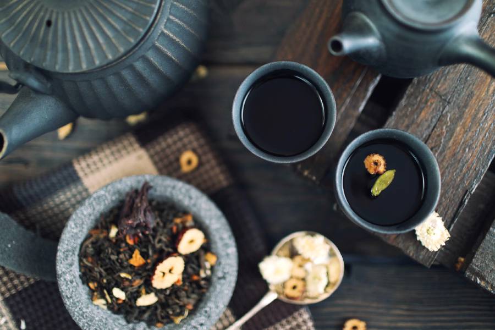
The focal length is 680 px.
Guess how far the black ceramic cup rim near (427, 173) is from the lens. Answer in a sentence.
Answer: From the viewpoint of this photo, the black ceramic cup rim near (427, 173) is 15.6 in away.
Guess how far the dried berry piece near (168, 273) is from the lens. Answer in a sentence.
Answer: From the viewpoint of this photo, the dried berry piece near (168, 273) is 17.2 in away.
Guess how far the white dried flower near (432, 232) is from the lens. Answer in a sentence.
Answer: From the viewpoint of this photo, the white dried flower near (432, 232) is 16.2 in away.
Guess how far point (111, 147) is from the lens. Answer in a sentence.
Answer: From the viewpoint of this photo, point (111, 147) is 19.2 in away.
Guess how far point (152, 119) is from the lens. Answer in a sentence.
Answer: From the viewpoint of this photo, point (152, 119) is 20.1 in away.
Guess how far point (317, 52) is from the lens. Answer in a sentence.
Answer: From the viewpoint of this photo, point (317, 52) is 16.7 in away.
